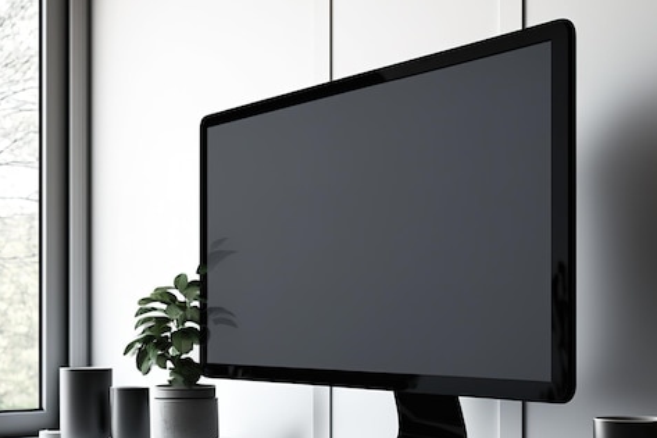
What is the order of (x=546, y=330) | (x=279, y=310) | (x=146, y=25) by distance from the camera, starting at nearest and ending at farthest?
(x=546, y=330), (x=279, y=310), (x=146, y=25)

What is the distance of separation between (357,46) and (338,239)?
0.48m

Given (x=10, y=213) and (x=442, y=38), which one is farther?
(x=10, y=213)

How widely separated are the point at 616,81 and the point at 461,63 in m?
0.24

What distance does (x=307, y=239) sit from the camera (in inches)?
75.2

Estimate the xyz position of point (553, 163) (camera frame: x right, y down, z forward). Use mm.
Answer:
(297, -73, 1493)

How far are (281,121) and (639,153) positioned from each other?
25.1 inches

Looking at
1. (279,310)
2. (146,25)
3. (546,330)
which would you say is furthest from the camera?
(146,25)

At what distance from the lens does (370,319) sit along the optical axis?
70.1 inches

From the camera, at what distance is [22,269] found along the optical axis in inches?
111

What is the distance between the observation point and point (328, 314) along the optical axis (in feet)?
6.11

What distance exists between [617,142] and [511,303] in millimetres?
320

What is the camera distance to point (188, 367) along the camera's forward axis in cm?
217

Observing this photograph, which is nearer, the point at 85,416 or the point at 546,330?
the point at 546,330

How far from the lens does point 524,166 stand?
1.54 meters

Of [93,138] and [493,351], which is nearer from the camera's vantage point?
[493,351]

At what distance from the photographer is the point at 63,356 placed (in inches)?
112

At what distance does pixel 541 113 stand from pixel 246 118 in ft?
2.31

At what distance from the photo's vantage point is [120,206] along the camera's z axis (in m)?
2.79

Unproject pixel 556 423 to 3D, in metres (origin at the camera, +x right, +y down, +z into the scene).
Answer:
(0.35, 0.32, 1.75)

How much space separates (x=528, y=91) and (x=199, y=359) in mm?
997

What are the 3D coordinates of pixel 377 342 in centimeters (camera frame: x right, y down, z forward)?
(8, 19, 176)

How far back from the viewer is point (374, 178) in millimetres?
1779
